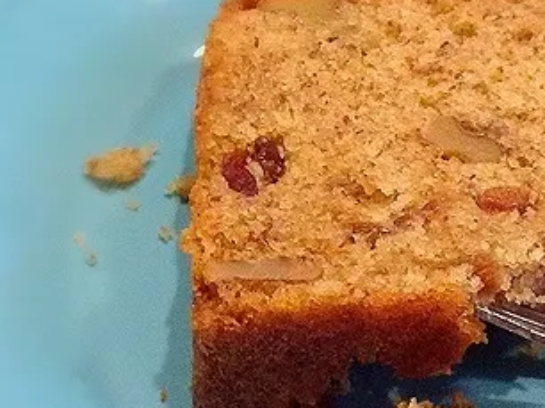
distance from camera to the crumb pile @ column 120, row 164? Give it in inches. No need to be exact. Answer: 12 inches.
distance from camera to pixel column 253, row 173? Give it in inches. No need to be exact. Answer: 11 inches.
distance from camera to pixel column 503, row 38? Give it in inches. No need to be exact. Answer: 12 inches.
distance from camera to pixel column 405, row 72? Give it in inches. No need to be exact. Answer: 12 inches.
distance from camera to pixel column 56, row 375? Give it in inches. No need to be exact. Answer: 11 inches.
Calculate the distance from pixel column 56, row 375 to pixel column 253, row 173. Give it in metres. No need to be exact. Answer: 0.04 metres.
